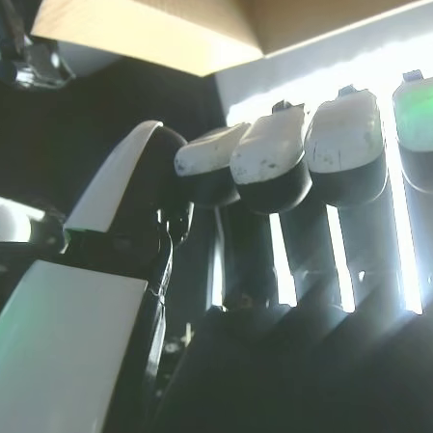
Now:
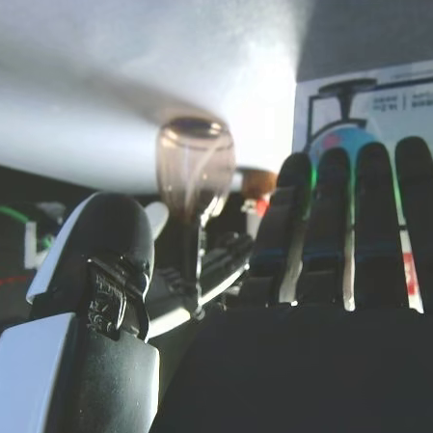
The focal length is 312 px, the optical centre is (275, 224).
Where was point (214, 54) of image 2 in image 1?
out of view
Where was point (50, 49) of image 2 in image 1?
out of view
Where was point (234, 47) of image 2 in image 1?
out of view
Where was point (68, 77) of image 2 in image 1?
out of view
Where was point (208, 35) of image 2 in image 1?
out of view
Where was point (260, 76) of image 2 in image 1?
out of view
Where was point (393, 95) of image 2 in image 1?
out of view
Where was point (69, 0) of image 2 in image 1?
out of view
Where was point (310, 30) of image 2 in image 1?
out of view
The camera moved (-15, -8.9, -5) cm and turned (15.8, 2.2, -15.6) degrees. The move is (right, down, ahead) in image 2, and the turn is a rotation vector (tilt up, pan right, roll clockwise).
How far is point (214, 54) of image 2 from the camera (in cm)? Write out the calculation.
In image 1: out of view, so can't triangulate
Estimated depth ~ 22.4 cm
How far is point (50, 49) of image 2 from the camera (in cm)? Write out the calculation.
In image 1: out of view, so can't triangulate
Estimated depth ~ 24.5 cm
